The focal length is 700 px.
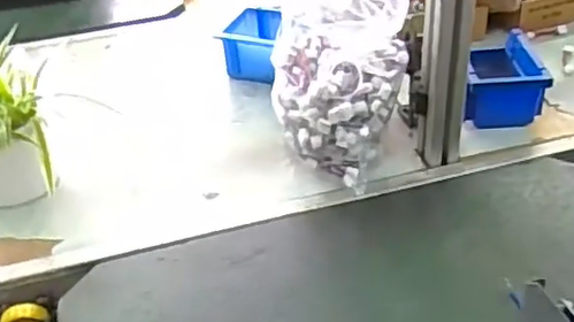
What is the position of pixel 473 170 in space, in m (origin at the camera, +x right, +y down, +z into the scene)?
(0.218, 0.011, 0.816)

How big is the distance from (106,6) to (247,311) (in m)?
0.743

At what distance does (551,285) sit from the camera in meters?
0.646

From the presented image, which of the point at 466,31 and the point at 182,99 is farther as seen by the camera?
the point at 182,99

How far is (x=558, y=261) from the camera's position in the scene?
26.47 inches

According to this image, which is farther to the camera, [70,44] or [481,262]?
[70,44]

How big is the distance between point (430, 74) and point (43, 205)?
0.464 m

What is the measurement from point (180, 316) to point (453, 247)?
28.1 cm

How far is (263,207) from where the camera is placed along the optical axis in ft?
2.602

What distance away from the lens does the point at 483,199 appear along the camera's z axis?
0.771m

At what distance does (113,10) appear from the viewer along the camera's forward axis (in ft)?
3.970

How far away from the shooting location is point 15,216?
82.1cm

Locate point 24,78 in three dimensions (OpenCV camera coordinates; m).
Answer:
(-0.299, -0.094, 0.813)

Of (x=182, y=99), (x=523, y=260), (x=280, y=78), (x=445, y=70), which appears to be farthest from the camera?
(x=182, y=99)

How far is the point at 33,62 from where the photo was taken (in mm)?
815

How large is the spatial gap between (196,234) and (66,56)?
42.5 cm

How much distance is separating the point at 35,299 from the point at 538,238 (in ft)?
1.697

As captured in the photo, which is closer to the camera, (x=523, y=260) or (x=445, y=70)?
(x=523, y=260)

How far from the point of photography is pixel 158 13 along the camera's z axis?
1211 millimetres

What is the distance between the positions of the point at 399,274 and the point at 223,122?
0.380m

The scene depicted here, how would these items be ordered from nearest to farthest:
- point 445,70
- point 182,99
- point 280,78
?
1. point 445,70
2. point 280,78
3. point 182,99

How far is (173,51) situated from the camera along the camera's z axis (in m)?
1.123

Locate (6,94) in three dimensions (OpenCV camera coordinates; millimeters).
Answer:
(-308, -73, 785)
